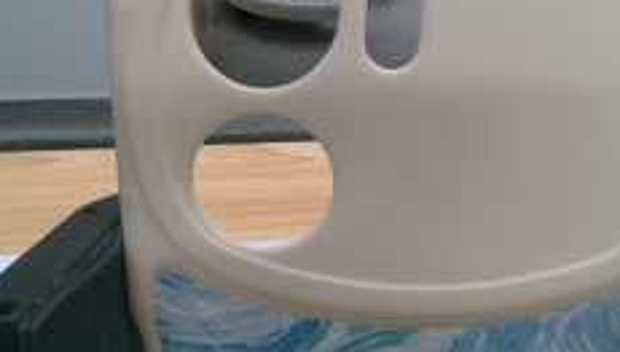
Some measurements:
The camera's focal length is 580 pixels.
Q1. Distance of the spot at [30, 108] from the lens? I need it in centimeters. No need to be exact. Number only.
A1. 135

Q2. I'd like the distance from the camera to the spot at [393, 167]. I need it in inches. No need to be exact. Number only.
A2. 3

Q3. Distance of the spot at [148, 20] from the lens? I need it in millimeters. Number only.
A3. 69

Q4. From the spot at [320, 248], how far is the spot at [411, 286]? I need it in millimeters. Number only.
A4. 13

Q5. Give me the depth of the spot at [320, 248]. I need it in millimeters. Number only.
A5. 78

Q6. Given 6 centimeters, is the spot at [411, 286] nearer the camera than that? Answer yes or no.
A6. No.

